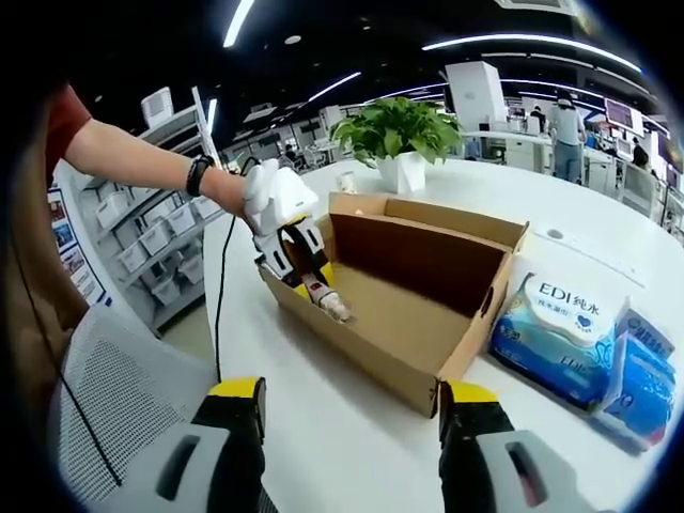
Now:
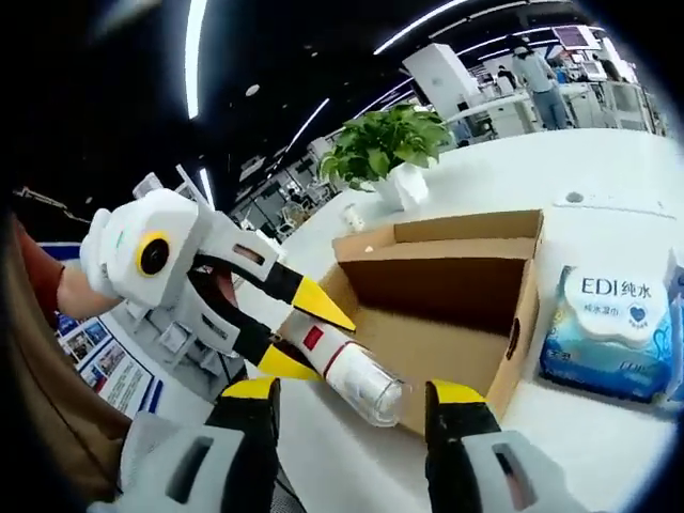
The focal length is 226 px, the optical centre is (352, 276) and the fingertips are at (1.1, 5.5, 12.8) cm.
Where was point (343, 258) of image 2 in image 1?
[336, 210]
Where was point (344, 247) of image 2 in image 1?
[338, 202]
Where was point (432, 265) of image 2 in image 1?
[421, 236]
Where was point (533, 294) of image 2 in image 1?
[503, 279]
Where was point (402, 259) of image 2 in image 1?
[395, 223]
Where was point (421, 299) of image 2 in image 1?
[398, 266]
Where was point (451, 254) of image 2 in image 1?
[440, 229]
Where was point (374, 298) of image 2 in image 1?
[353, 256]
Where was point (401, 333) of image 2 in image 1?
[372, 291]
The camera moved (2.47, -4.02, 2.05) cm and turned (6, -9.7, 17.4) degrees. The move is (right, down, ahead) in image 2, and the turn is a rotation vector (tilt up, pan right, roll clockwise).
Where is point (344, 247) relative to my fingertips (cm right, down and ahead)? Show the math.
Match in image 1: (338, 202)
Lens distortion: too large to triangulate
Depth ~ 37.5 cm
Right of the camera = (x - centre x) * depth / focal length = (344 - 352) * 37.5 / 226 = -1.3 cm
Down from the camera = (y - centre y) * depth / focal length = (247 - 276) * 37.5 / 226 = -4.8 cm
From the fingertips = (right, down, depth) - fingertips = (-1.3, -4.8, 37.5) - (1.1, 5.5, 12.8) = (-2.4, -10.3, 24.7) cm
Would closing now pinch that exact spot? no
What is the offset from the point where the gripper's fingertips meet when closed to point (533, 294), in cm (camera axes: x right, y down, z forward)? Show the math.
Match in image 1: (503, 279)
Lens distortion: too large to triangulate
Depth ~ 13.9 cm
Right of the camera ~ 14.7 cm
Down from the camera ~ 1.5 cm
From the fingertips = (right, down, depth) - fingertips = (14.7, 1.5, 13.9) - (1.1, 5.5, 12.8) = (13.6, -4.0, 1.1) cm
Would closing now pinch that exact spot? no
